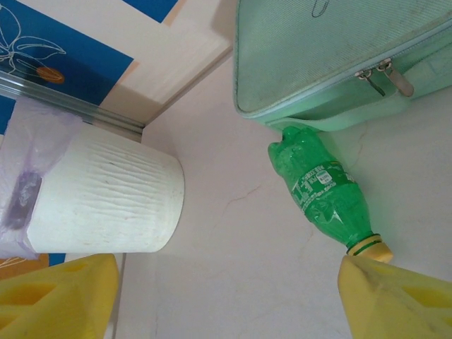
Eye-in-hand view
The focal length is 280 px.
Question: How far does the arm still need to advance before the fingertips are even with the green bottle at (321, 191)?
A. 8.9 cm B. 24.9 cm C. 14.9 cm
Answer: C

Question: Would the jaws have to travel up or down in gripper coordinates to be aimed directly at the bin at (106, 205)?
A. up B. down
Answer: B

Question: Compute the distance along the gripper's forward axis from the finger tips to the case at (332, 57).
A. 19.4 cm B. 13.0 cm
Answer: A

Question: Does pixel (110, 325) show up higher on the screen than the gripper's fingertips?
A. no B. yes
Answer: A

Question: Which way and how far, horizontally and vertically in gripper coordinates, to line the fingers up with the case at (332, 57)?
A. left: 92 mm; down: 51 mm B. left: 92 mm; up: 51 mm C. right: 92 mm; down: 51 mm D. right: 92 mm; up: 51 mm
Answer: D

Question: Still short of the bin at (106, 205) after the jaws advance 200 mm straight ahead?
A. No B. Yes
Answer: B

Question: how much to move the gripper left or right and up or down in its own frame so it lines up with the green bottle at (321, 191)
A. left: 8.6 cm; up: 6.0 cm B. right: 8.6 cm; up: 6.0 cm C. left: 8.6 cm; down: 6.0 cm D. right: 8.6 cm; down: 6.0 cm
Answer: D

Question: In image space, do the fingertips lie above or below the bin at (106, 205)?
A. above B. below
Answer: B

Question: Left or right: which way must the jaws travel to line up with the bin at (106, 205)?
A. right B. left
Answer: B

